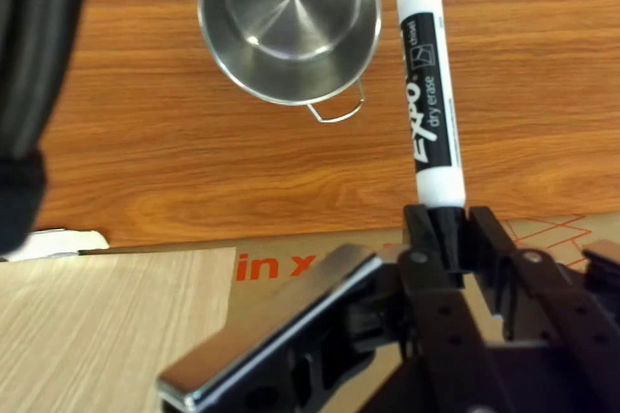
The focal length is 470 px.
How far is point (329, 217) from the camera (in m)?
0.431
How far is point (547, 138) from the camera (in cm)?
41.1
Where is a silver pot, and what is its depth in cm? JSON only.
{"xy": [288, 2], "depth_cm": 31.2}
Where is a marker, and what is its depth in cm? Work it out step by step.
Pixel: (430, 103)
Opposite edges: (411, 128), (456, 123)
Span in pixels = sqrt((456 - 411)**2 + (128 - 123)**2) = 45 px
Actual span ~ 1.7 cm
Distance from the camera = focal length * actual span / span in pixels = 470 * 1.7 / 45 = 17.8 cm
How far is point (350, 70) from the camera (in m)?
0.293
